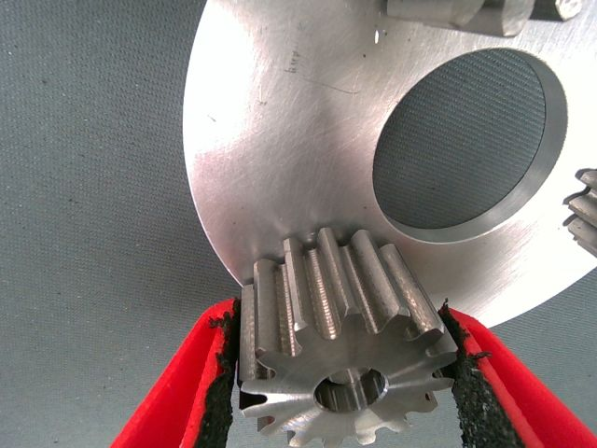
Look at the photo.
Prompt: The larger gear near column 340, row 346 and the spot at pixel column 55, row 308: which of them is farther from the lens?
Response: the spot at pixel column 55, row 308

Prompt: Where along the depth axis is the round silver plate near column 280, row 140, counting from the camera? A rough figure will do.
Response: 81 mm

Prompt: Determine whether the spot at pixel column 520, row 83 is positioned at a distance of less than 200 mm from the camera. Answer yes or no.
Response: yes

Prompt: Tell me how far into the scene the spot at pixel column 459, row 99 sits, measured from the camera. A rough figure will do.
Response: 90 mm

